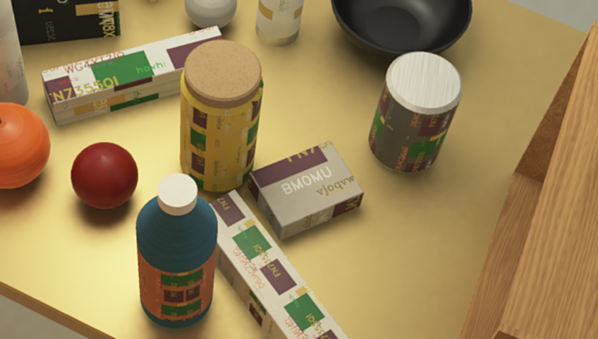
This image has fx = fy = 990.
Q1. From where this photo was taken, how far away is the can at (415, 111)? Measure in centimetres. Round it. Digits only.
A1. 92

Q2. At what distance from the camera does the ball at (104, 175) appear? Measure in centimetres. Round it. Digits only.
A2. 90

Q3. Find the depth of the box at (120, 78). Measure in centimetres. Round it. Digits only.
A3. 98

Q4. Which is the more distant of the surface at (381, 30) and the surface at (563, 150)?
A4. surface at (381, 30)

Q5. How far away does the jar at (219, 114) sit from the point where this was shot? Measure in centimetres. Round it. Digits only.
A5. 86

